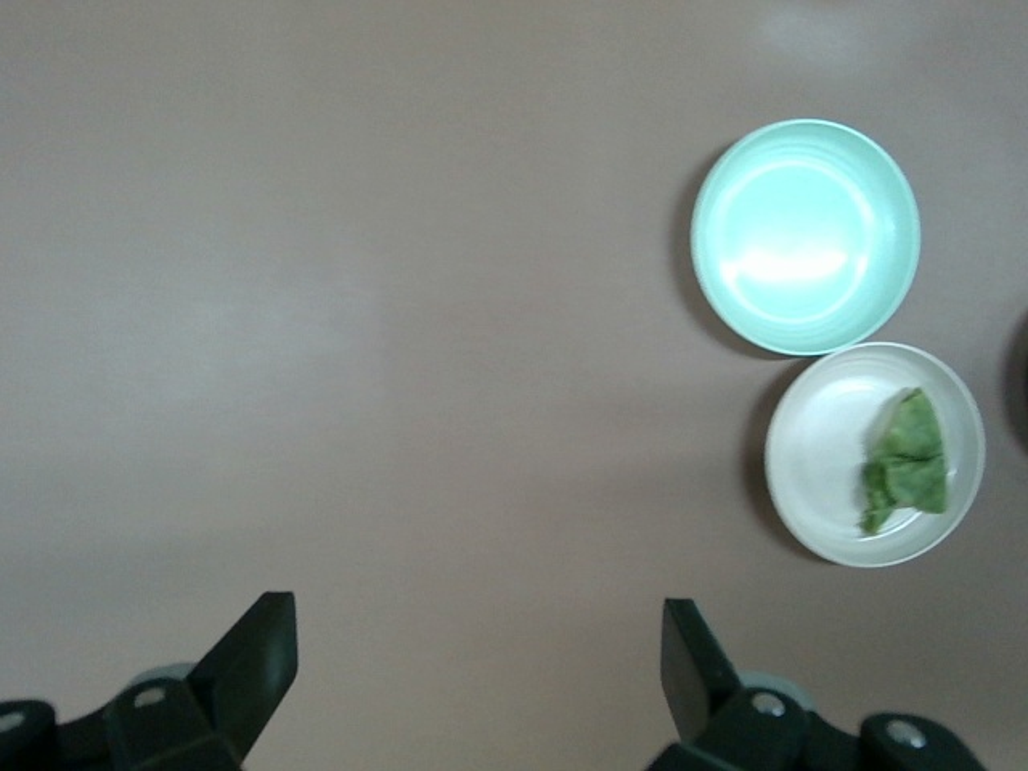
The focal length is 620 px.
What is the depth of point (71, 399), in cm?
51.4
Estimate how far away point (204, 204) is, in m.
0.514
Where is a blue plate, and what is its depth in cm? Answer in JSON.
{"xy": [805, 216], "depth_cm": 54.5}
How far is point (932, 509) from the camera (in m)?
0.555
